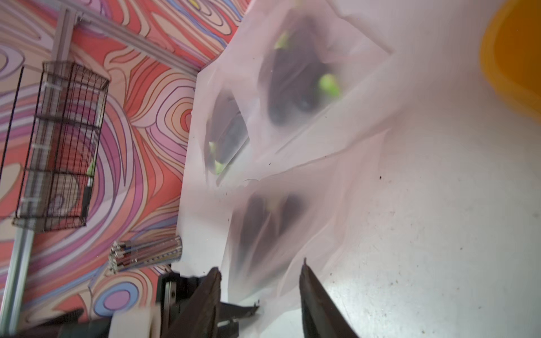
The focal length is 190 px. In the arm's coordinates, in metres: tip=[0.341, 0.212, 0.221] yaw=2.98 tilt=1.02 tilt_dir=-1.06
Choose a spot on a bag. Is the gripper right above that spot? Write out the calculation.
Bag: at (297, 55)
Going straight down, the gripper lands at: (380, 246)
Offset right in the image ≈ -0.065 m
Offset up in the image ≈ 0.269 m
Image right, in the arm's axes = (cos(yaw), sin(yaw)) = (cos(2.98), sin(2.98)) = (-0.987, 0.161)
Image up, in the arm's axes = (-sin(yaw), cos(yaw)) = (-0.161, -0.987)
Move = offset right * image right + offset up * image up = -0.065 * (-0.987, 0.161) + 0.269 * (-0.161, -0.987) = (0.021, -0.276) m
Goal = tip + move = (0.341, 0.212) + (0.021, -0.276) = (0.362, -0.064) m
Length of the move = sqrt(0.021^2 + (-0.276)^2) = 0.277 m
Lined up (within 0.02 m)? 0.277 >= 0.02, so no
